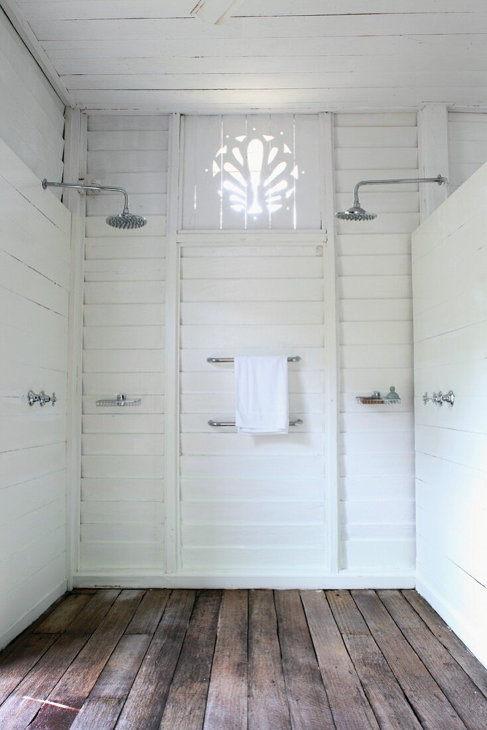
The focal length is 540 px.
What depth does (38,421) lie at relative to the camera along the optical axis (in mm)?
2402

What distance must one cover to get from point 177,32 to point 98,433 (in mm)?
1899

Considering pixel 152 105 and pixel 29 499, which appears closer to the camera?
pixel 29 499

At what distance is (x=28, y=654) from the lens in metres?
2.02

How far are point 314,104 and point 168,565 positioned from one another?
249cm

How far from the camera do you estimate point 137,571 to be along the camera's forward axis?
2758 mm

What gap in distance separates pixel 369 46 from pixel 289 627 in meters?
2.52

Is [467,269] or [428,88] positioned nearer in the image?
[467,269]

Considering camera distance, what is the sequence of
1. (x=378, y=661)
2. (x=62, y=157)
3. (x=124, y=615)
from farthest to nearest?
1. (x=62, y=157)
2. (x=124, y=615)
3. (x=378, y=661)

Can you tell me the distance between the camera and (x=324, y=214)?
285cm

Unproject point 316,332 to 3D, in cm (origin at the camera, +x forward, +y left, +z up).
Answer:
(283, -38, 17)

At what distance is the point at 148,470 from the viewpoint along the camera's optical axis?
9.20ft

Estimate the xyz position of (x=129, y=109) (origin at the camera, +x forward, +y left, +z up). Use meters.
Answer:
(2.88, 0.60, 1.35)

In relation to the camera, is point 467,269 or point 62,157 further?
point 62,157

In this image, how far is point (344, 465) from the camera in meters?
2.79

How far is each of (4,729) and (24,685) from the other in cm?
24

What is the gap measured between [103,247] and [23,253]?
0.66 meters

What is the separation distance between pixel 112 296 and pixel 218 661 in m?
1.79

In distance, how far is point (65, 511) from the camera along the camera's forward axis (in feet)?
8.94

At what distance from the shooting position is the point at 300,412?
281 centimetres

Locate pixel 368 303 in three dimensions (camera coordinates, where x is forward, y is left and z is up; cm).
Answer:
(283, -65, 32)

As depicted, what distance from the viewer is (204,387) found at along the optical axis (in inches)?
111

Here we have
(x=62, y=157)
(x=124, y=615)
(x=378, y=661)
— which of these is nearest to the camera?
(x=378, y=661)
